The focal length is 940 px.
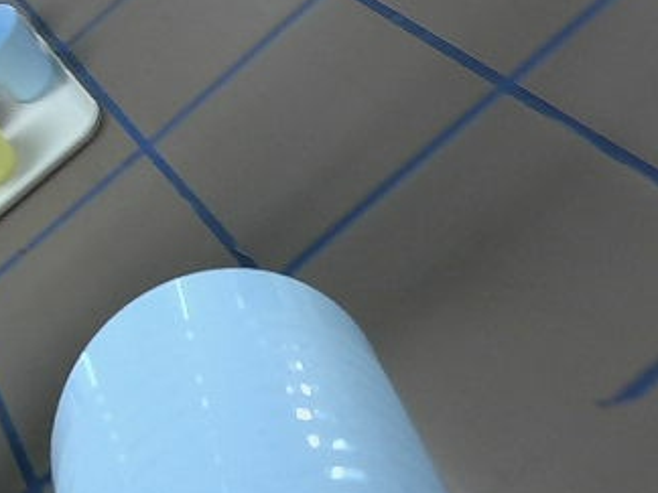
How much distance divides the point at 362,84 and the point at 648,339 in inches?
13.30

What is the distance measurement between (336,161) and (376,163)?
0.122 ft

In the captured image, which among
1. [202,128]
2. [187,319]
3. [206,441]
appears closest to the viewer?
[206,441]

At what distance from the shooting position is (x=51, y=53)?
1.035m

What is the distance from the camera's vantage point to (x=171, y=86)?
0.925 metres

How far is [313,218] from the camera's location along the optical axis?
750 millimetres

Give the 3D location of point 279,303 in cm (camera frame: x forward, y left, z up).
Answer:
(17.3, 0.9, -1.0)

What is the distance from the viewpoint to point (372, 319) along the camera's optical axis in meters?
0.674

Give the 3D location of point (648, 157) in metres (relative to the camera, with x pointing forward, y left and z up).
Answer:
(0.660, -0.211, 0.060)

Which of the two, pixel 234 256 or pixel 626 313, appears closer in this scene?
pixel 626 313

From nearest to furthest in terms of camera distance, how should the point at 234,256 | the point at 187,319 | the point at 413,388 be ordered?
the point at 187,319
the point at 413,388
the point at 234,256

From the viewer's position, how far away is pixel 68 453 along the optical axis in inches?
6.44

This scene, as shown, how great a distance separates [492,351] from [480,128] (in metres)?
0.191

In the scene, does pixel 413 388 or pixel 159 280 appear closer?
pixel 413 388

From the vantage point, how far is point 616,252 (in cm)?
62.9

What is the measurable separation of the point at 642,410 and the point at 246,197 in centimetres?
36.2

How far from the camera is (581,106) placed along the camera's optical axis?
707 mm

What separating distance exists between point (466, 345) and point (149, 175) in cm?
36.6

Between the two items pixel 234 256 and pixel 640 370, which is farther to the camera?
pixel 234 256

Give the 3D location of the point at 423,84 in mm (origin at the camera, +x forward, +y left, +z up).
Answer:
(784, -76, 132)

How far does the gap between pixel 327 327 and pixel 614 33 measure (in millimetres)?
623

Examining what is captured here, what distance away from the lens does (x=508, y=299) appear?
2.102 feet

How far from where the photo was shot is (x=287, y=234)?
75.1cm
